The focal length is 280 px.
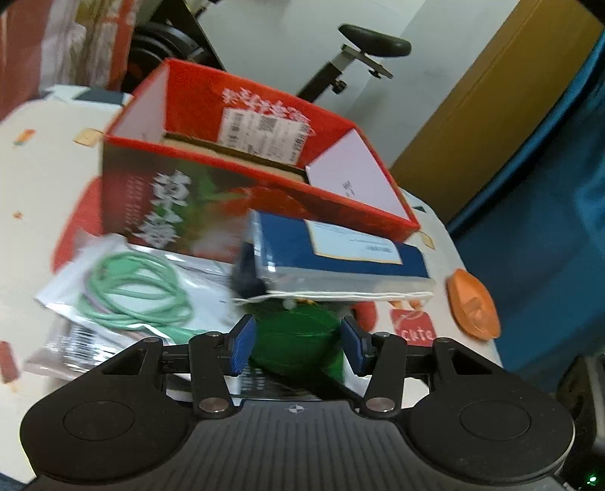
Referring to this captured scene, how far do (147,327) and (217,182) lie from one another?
0.355 feet

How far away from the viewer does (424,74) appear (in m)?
0.746

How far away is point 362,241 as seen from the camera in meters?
0.217

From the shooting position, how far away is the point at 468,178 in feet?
2.543

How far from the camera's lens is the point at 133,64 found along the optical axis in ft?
2.118

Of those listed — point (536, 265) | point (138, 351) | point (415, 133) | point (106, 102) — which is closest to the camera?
point (138, 351)

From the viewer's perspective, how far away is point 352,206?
9.04 inches

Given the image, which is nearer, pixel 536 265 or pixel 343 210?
pixel 343 210

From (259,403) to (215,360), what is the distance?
2.8 cm

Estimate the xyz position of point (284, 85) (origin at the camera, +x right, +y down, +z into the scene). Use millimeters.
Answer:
(-60, -729, 1056)

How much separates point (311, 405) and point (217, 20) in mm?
1251

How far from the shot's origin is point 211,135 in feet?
1.233

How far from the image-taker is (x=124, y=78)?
67.2 centimetres

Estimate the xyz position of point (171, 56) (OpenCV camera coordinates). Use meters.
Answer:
(-0.399, -0.627, 0.662)

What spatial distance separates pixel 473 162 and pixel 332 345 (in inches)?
33.43

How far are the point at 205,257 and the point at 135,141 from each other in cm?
12.8

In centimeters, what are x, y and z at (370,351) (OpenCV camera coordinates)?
(2.9, 3.8, 10.6)

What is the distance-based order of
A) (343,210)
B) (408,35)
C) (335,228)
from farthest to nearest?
(408,35) → (343,210) → (335,228)

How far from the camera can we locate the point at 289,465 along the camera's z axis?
0.139ft

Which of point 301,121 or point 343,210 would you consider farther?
point 301,121

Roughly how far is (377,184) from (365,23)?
40.53 inches

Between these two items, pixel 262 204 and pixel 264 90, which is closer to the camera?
pixel 262 204

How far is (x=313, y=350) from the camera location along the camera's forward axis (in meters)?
0.154
